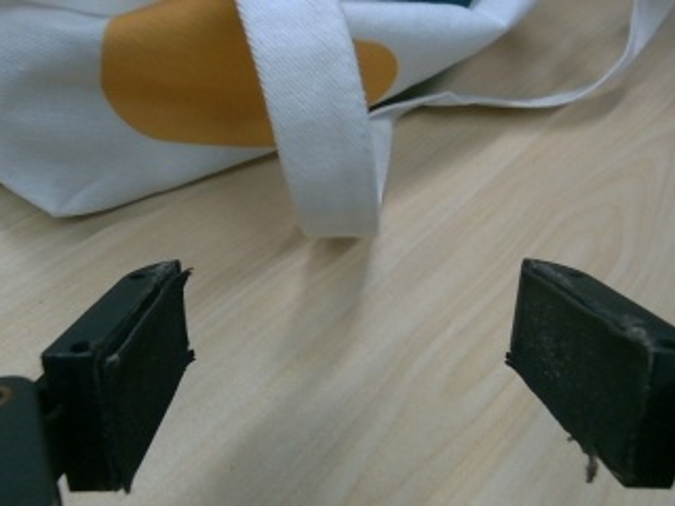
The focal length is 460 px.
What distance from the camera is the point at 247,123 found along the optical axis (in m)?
0.17

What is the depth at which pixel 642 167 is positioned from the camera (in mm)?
234

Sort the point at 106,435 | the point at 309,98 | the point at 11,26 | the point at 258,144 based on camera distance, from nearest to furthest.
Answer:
the point at 106,435, the point at 309,98, the point at 11,26, the point at 258,144

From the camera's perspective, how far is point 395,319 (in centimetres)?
16.4

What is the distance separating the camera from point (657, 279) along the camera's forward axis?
19.1 centimetres

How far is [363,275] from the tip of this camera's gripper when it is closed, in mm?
61

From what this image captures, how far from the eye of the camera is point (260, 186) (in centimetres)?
19.5

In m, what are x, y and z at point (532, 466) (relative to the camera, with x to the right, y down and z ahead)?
(0.058, 0.064, 0.140)

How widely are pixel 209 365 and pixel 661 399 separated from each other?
0.387ft

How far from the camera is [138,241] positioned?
17.0 cm

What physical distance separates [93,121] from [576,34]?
312 mm

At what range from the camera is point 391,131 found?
0.23 m

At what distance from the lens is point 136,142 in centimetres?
16.2

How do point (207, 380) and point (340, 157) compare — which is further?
point (207, 380)

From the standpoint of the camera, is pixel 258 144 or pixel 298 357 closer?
pixel 298 357

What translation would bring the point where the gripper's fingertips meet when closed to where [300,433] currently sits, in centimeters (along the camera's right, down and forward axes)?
(-1.5, 4.6, 2.2)

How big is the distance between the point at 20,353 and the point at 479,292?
0.523ft

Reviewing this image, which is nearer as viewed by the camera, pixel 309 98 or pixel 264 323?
pixel 309 98

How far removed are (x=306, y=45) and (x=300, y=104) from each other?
0.043 ft

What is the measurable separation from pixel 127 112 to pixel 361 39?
8.3 centimetres

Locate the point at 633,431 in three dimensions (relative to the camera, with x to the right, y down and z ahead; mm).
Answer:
(43, 26, 68)

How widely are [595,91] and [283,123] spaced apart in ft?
0.79

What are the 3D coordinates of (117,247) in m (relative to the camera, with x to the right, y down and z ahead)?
(-0.083, -0.002, 0.168)

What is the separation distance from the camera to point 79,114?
0.481 feet

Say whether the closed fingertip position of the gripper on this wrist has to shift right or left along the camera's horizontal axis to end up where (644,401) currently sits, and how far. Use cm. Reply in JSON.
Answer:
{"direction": "right", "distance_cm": 4.0}

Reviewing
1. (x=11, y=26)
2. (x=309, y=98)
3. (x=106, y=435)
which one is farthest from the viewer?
(x=11, y=26)

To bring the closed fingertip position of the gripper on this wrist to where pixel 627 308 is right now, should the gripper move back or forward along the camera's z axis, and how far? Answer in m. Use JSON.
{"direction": "back", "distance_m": 0.038}
